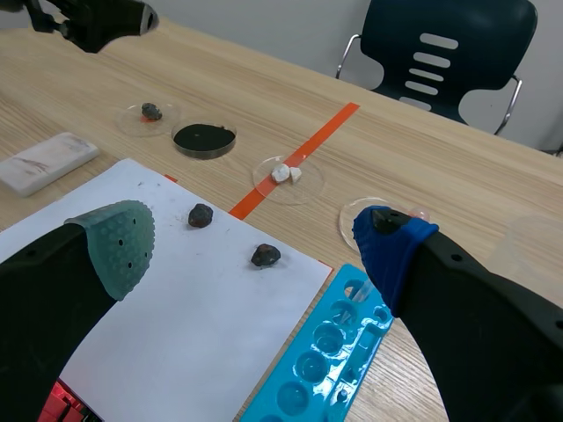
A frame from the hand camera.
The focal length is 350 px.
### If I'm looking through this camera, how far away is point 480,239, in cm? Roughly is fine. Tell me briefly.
Roughly 39 centimeters.

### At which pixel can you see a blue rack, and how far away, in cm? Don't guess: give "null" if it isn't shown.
330,360, 22 centimeters

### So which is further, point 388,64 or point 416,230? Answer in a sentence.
It would be point 388,64.

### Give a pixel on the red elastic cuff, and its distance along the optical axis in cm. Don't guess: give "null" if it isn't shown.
null

